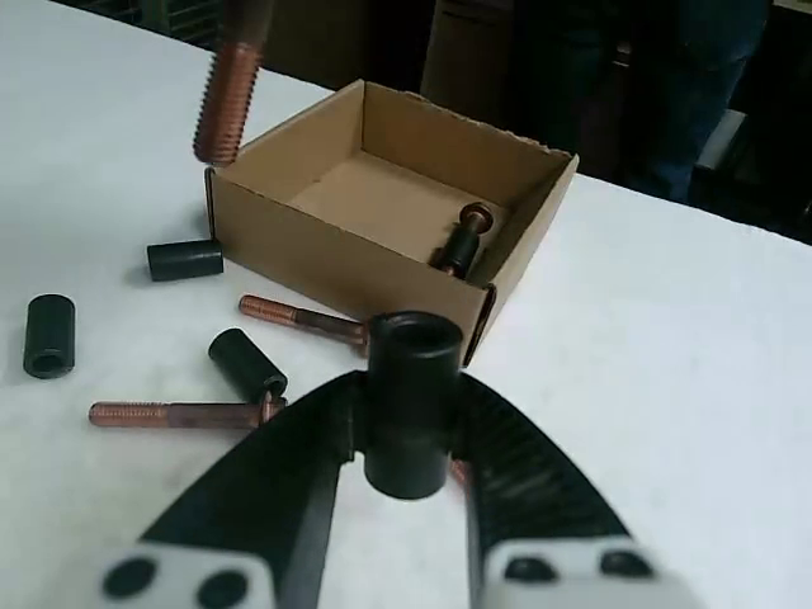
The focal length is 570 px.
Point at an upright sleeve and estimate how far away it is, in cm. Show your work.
Pixel: (409, 405)
Opposite edges: (410, 499), (416, 311)
Apparent size = sqrt((416 - 410)^2 + (499 - 311)^2) = 188 px
Real size: about 4.4 cm
Depth = focal length * real size / apparent size = 570 * 4.4 / 188 = 13.3 cm
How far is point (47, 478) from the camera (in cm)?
20.8
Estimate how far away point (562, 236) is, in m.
0.38
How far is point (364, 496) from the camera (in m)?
0.22
